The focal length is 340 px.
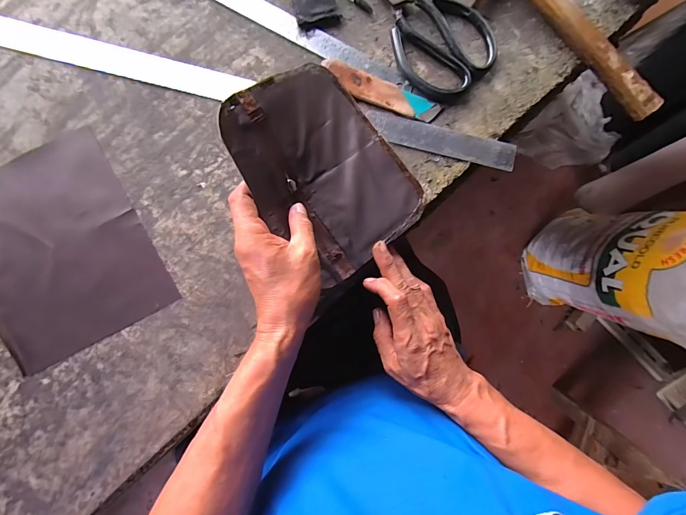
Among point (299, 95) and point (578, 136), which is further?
point (578, 136)

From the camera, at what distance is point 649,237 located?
0.779 m

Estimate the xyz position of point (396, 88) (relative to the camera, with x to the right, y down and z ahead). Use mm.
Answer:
(56, -176, 356)

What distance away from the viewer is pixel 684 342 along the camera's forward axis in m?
0.716

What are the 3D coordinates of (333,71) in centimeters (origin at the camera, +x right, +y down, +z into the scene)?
(-1.0, -19.0, 35.0)

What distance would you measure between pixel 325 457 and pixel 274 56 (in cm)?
39.7

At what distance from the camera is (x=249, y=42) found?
358 millimetres

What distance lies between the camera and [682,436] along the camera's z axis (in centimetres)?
126.9

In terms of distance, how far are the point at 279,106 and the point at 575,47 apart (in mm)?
330

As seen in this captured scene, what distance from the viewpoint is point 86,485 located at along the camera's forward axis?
32.2 centimetres

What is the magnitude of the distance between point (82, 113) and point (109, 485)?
36.2cm

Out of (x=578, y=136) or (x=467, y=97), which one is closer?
(x=467, y=97)

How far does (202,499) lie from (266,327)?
130 millimetres

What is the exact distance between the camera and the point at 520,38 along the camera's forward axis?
0.377 meters

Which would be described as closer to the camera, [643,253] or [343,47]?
[343,47]

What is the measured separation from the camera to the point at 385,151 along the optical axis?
0.354 metres

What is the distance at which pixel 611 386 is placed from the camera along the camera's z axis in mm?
1265

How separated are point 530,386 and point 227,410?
1.227 m

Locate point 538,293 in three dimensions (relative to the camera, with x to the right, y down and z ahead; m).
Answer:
(0.688, 0.125, 1.206)

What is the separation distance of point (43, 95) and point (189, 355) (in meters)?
0.296

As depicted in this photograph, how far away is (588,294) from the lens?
0.924 meters

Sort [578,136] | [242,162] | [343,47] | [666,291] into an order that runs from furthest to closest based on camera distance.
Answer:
1. [578,136]
2. [666,291]
3. [343,47]
4. [242,162]

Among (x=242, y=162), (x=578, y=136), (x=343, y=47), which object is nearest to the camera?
(x=242, y=162)
